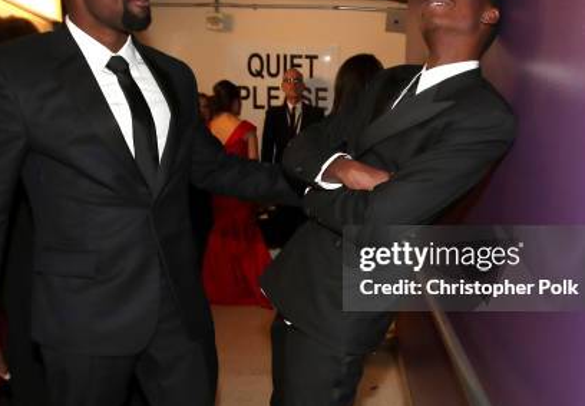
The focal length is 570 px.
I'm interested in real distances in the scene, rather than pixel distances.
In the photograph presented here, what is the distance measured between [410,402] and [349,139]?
186 cm

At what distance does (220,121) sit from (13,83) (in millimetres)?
3478

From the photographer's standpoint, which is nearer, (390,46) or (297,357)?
(297,357)

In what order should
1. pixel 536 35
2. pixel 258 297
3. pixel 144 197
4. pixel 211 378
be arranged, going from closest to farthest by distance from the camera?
1. pixel 536 35
2. pixel 144 197
3. pixel 211 378
4. pixel 258 297

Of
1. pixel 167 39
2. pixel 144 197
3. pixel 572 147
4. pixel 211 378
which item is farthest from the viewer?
pixel 167 39

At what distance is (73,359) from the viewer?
5.11ft

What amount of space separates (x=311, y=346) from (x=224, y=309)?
3.03 meters

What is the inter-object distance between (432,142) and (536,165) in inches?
10.1

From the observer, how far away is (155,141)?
1.54m

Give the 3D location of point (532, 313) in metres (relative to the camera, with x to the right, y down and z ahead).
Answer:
(0.52, 0.24, 1.28)

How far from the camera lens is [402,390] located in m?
3.36

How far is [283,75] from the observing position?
6329 millimetres

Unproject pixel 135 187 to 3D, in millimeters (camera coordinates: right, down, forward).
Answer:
(-421, -43, 1500)

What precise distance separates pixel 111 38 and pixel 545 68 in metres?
1.12

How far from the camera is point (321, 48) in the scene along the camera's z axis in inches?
247

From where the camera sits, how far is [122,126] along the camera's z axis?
1.51 m

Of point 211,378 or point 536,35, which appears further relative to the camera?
point 211,378

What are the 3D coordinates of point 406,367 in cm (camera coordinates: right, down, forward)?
(64, 92, 329)

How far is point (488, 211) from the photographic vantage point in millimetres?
1720

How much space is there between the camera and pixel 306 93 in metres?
6.27

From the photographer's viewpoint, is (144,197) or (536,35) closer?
(536,35)

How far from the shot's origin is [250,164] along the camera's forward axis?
199 centimetres

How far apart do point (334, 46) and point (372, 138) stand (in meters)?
4.97
